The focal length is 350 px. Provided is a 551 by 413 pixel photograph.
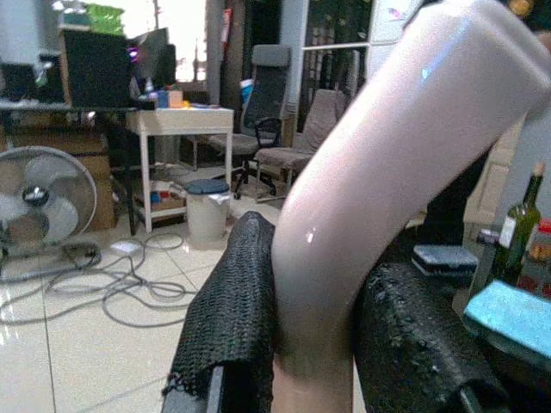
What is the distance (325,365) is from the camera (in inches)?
3.04

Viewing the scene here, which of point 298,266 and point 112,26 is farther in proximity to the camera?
point 112,26

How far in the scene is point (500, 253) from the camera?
2.889 feet

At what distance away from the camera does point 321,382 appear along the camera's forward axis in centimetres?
7.9

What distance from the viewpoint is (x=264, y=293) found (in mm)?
64

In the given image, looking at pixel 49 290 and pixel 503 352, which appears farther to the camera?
pixel 49 290

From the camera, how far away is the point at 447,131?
0.062m

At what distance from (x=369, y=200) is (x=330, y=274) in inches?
0.64

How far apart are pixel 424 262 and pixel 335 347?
863mm

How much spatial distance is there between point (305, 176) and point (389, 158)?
17mm

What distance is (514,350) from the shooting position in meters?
0.617

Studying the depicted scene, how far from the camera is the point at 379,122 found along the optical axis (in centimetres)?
6.4

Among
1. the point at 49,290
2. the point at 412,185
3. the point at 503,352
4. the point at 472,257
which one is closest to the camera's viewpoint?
the point at 412,185

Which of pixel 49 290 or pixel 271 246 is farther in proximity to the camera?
pixel 49 290

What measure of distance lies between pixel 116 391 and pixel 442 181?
109.3cm

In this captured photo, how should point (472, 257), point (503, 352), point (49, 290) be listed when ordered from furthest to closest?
point (49, 290)
point (472, 257)
point (503, 352)

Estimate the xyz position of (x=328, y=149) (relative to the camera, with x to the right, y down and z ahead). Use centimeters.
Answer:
(1.1, -1.1, 7.0)

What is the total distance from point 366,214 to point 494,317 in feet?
2.617

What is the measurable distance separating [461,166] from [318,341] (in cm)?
4.5

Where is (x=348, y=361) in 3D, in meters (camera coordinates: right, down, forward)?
(0.017, 0.036, 0.078)

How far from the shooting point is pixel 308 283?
6.9cm

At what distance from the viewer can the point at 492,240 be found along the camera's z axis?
105.4cm

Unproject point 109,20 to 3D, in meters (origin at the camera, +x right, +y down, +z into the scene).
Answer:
(-0.693, -0.772, 1.440)
